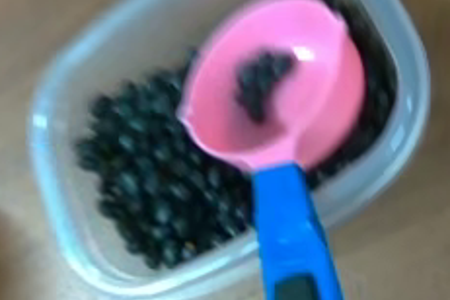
Find the true width of the pink scoop near (287,22).
(A) 7.3 cm
(B) 19.1 cm
(C) 11.8 cm
(A)
What's the distance to the pink scoop near (287,22) from the camera position?
(A) 26.9 cm
(B) 17.3 cm
(A)
